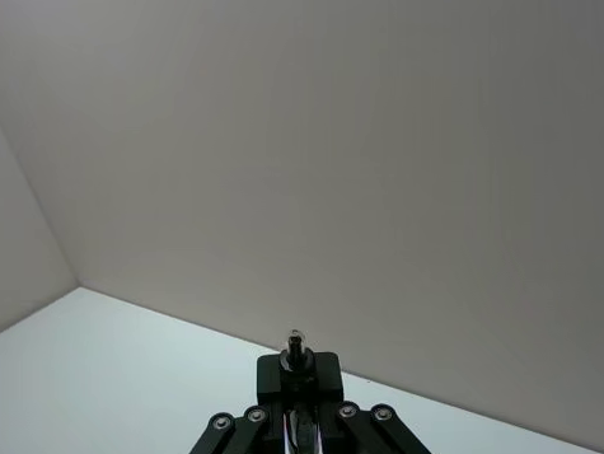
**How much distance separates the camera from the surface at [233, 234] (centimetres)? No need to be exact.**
Close to 53 centimetres.

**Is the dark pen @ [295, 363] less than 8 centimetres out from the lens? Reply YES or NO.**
NO

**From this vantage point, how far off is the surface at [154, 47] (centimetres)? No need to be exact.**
Somewhere near 46 centimetres.

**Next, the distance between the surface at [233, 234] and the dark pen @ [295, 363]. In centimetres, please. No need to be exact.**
approx 38 centimetres

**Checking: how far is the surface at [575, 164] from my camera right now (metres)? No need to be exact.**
That's 0.28 metres.

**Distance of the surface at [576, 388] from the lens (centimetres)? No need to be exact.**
I'd estimate 34 centimetres.

